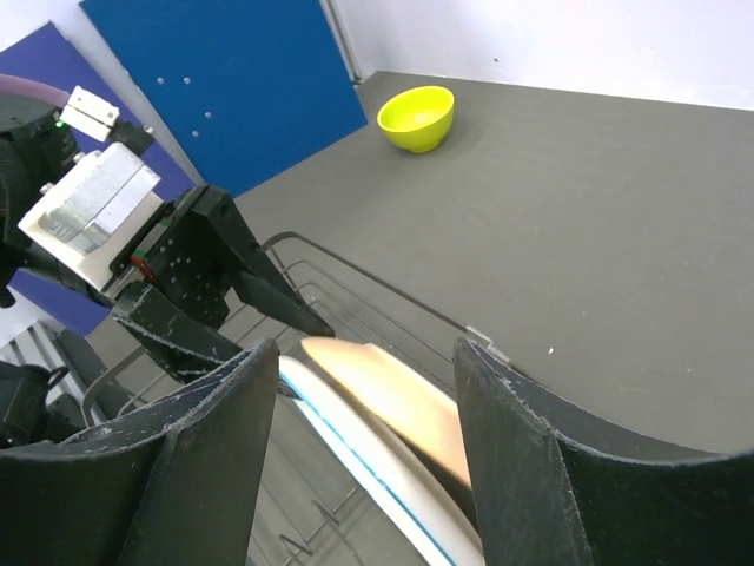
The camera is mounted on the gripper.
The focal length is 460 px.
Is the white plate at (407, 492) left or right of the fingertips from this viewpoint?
right
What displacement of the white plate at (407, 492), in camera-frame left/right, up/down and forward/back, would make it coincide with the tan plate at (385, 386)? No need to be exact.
left: 1 cm, then up: 4 cm, then forward: 4 cm
